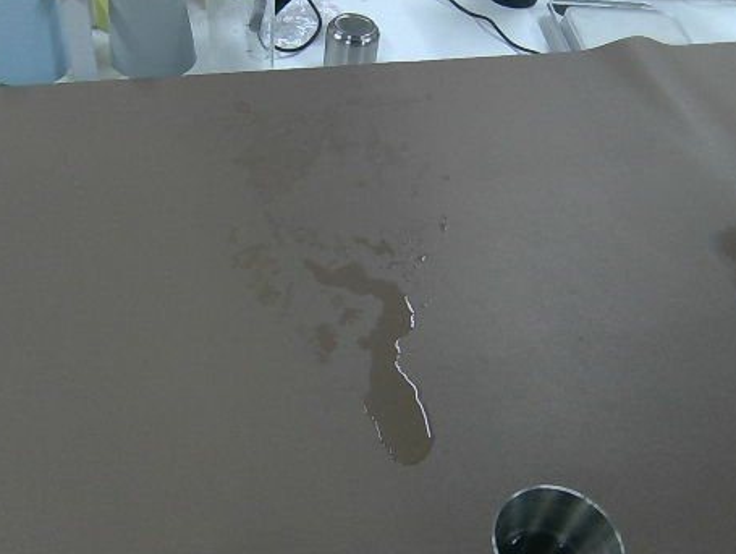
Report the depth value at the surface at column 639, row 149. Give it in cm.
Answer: 62.9
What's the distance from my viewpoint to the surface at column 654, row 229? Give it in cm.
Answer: 56.5
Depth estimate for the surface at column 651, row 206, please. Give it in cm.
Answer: 58.2
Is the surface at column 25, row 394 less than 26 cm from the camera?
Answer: no
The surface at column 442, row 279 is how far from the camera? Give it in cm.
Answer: 50.5
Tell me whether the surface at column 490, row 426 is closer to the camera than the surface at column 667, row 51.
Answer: yes
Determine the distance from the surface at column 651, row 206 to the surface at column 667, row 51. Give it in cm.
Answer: 22.9
